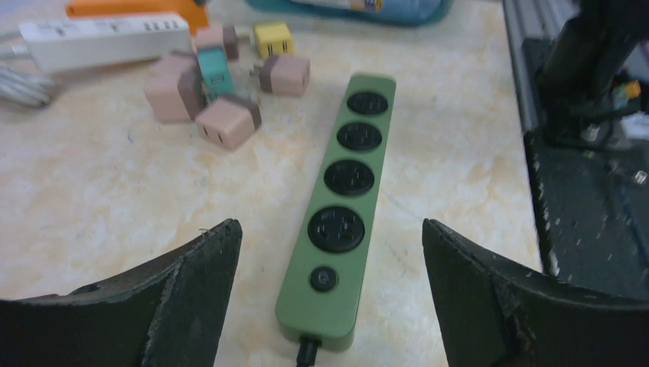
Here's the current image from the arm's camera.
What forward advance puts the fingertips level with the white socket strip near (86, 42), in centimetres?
24.7cm

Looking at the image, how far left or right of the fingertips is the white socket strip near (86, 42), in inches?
9.9in left

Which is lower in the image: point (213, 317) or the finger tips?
Point (213, 317)

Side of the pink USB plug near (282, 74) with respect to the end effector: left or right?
Left

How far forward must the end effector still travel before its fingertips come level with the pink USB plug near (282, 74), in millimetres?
220mm

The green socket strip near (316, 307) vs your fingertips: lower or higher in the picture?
Lower

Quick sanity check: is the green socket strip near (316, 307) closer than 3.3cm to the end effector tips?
No

